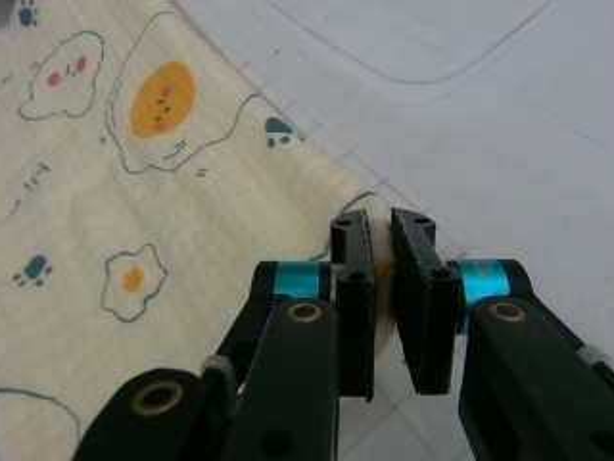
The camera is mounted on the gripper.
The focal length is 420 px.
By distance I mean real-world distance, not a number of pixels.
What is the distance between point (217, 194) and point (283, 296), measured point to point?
roughly 9.5 centimetres
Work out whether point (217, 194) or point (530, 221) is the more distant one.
It would be point (217, 194).
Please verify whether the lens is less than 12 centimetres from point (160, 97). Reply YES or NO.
NO
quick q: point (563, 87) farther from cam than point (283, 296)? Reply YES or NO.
YES
